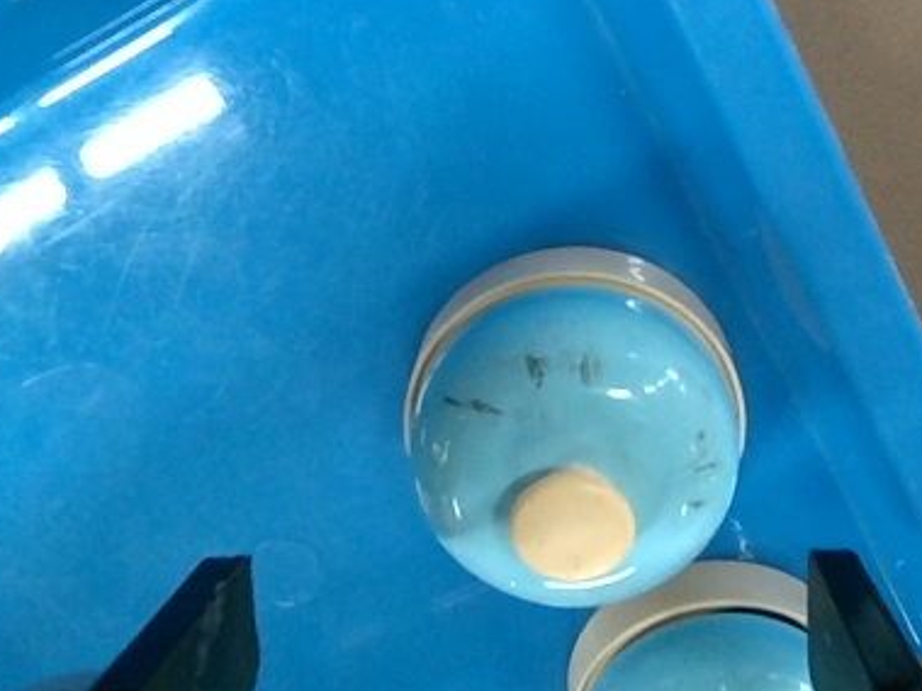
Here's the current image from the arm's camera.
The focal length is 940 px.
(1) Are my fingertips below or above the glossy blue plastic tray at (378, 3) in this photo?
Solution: Below
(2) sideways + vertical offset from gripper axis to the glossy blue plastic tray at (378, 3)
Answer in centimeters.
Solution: Left by 2.7 cm and up by 9.8 cm
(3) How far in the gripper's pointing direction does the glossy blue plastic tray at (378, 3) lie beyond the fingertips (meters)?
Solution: 0.014 m
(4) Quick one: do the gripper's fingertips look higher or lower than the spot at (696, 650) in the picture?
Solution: Higher
